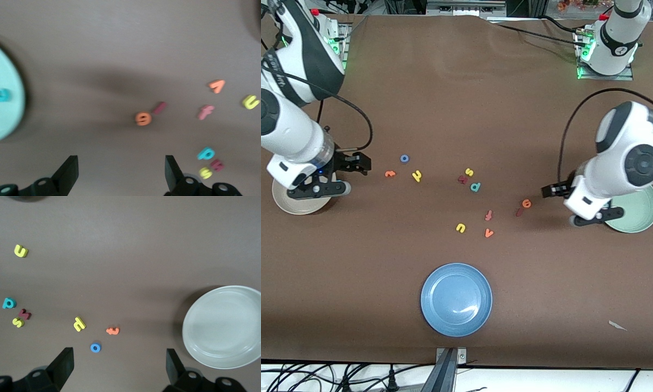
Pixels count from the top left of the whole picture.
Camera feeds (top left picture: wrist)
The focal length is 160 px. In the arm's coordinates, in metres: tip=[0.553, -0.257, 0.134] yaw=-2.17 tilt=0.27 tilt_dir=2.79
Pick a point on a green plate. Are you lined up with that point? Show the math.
Green plate: pixel (10, 118)
Where the gripper would land: (121, 107)
Gap right in the image ≈ -0.188 m
Gap up in the image ≈ -0.003 m
Image right, in the arm's axes = (cos(yaw), sin(yaw)) = (cos(-2.17), sin(-2.17)) = (-0.564, -0.826)
Image up, in the arm's axes = (-sin(yaw), cos(yaw)) = (0.826, -0.564)
Move = gap right × image right + gap up × image up = -0.188 × (-0.564, -0.826) + (-0.003) × (0.826, -0.564) = (0.104, 0.157) m
New position = tip + move = (0.553, -0.257) + (0.104, 0.157) = (0.657, -0.100) m
Length of the move = √(0.104² + 0.157²) = 0.188 m
Lined up (within 0.02 m)? 0.188 ≥ 0.02, so no
